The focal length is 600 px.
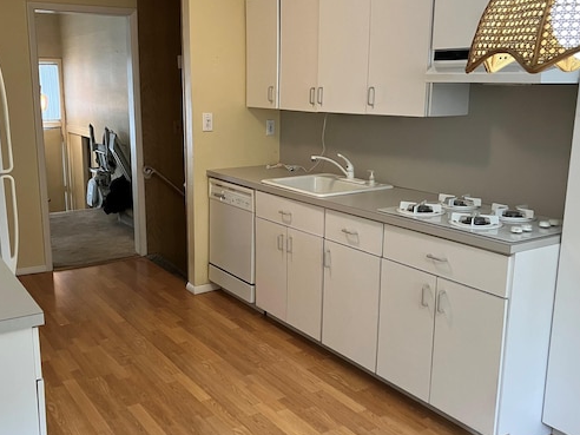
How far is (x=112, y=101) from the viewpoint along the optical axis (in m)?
6.75

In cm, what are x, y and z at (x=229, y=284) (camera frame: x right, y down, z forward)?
(-42, 47, 419)

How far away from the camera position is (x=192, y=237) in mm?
4375

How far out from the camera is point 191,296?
172 inches

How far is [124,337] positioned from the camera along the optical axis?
3619 millimetres

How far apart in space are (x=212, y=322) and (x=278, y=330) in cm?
44

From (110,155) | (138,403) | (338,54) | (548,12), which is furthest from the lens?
(110,155)

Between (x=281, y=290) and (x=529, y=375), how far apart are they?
155cm

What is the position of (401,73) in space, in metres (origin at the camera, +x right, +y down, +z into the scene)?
(0.57, -0.74, 3.13)

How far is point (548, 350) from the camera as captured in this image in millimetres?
2583

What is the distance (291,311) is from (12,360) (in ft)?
7.41

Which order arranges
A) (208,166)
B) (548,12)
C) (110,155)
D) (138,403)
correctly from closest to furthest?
(548,12) → (138,403) → (208,166) → (110,155)

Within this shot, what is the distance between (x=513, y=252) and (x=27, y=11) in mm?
3951

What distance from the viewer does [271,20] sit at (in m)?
3.98

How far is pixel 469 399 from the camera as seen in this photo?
101 inches

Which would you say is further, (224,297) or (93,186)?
(93,186)

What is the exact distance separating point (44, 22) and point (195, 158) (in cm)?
533

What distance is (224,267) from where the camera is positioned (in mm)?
4229

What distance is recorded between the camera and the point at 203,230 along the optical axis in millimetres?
4383

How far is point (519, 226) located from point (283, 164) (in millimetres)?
2321

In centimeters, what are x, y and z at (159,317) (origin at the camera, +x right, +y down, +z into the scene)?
(-86, 66, 394)

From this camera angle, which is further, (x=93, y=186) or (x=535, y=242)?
(x=93, y=186)

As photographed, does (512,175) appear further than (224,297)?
No
